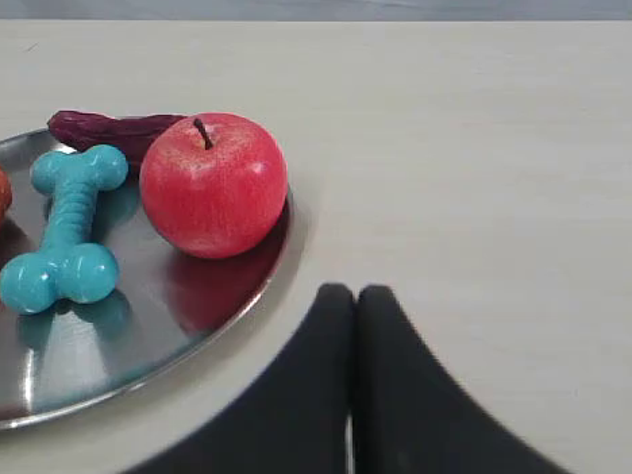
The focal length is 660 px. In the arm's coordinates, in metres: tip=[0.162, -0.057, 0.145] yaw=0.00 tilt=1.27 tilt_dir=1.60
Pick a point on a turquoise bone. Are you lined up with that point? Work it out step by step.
Turquoise bone: pixel (65, 232)
Where the gripper would land, going straight down: below the image
Gap right in the image ≈ -0.166 m
Gap up in the image ≈ 0.201 m
Image right, in the arm's axes = (cos(yaw), sin(yaw)) = (cos(0.00), sin(0.00)) = (1.000, 0.000)
Image up, in the arm's axes = (-sin(yaw), cos(yaw)) = (0.000, 1.000)
Move = gap right × image right + gap up × image up = -0.166 × (1.000, 0.000) + 0.201 × (0.000, 1.000) = (-0.166, 0.201) m
New position = tip + move = (0.162, -0.057) + (-0.166, 0.201) = (-0.004, 0.144) m
Length of the move = √((-0.166)² + 0.201²) = 0.261 m
Lined up (within 0.02 m)? 0.261 ≥ 0.02, so no
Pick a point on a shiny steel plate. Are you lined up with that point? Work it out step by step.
Shiny steel plate: pixel (85, 361)
Where the gripper would land, going straight down: below the image
Gap right in the image ≈ -0.138 m
Gap up in the image ≈ 0.128 m
Image right, in the arm's axes = (cos(yaw), sin(yaw)) = (cos(0.00), sin(0.00)) = (1.000, 0.000)
Image up, in the arm's axes = (-sin(yaw), cos(yaw)) = (0.000, 1.000)
Move = gap right × image right + gap up × image up = -0.138 × (1.000, 0.000) + 0.128 × (0.000, 1.000) = (-0.138, 0.128) m
New position = tip + move = (0.162, -0.057) + (-0.138, 0.128) = (0.024, 0.071) m
Length of the move = √((-0.138)² + 0.128²) = 0.188 m
Lined up (within 0.02 m)? 0.188 ≥ 0.02, so no
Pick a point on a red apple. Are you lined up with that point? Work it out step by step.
Red apple: pixel (214, 184)
Where the gripper would land, going straight down: below the image
Gap right in the image ≈ -0.075 m
Gap up in the image ≈ 0.196 m
Image right, in the arm's axes = (cos(yaw), sin(yaw)) = (cos(0.00), sin(0.00)) = (1.000, 0.000)
Image up, in the arm's axes = (-sin(yaw), cos(yaw)) = (0.000, 1.000)
Move = gap right × image right + gap up × image up = -0.075 × (1.000, 0.000) + 0.196 × (0.000, 1.000) = (-0.075, 0.196) m
New position = tip + move = (0.162, -0.057) + (-0.075, 0.196) = (0.087, 0.139) m
Length of the move = √((-0.075)² + 0.196²) = 0.210 m
Lined up (within 0.02 m)? 0.210 ≥ 0.02, so no
